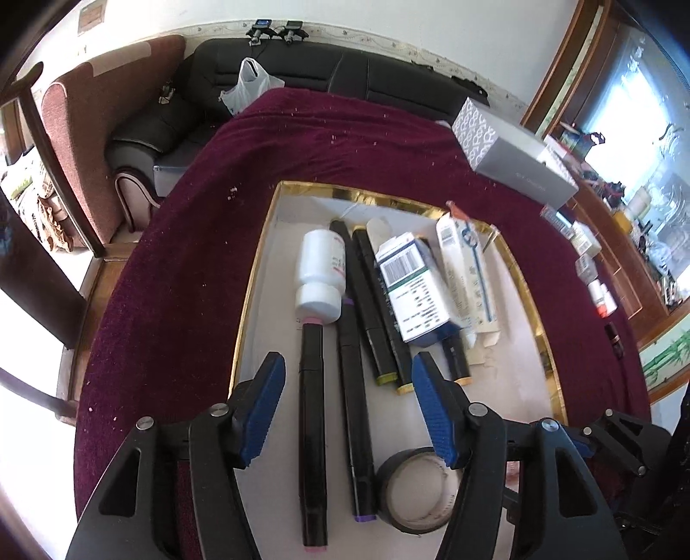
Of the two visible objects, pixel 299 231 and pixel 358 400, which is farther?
pixel 299 231

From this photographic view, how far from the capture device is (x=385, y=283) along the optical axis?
191 millimetres

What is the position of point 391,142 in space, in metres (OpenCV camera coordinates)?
(0.077, -0.254, 0.394)

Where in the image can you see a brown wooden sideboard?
[624,257]

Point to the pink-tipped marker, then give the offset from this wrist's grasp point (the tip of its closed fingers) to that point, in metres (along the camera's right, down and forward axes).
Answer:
(311, 434), offset (-0.018, 0.042, -0.004)

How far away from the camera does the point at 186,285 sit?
16.6cm

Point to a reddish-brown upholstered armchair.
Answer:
[83, 129]

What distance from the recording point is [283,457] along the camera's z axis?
0.125 meters

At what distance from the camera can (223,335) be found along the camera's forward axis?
0.515 feet

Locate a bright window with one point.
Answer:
[642, 111]

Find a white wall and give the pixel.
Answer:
[389,25]

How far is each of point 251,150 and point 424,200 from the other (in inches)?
8.86

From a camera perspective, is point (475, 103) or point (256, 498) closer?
point (256, 498)

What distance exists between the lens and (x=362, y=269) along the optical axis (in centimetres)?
20.2

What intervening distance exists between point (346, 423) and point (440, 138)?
571 mm

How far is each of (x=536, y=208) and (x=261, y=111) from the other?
0.582 m

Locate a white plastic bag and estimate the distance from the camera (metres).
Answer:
[251, 85], 0.804 metres

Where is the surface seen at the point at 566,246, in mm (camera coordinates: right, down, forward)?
(467, -96, 409)

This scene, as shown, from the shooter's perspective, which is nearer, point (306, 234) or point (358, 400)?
point (358, 400)

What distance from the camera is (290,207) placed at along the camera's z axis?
215 mm

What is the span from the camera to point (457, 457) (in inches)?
2.38

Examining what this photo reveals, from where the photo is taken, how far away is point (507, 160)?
0.392 metres

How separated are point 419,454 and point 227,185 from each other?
0.917ft
